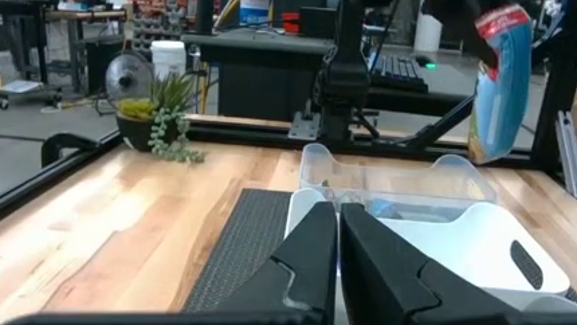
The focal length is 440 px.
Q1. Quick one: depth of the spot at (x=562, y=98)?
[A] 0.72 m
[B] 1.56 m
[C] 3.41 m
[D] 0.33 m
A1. [A] 0.72 m

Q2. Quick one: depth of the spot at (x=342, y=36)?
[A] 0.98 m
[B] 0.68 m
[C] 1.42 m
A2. [B] 0.68 m

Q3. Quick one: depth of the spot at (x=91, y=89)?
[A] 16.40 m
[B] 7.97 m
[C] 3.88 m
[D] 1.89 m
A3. [C] 3.88 m

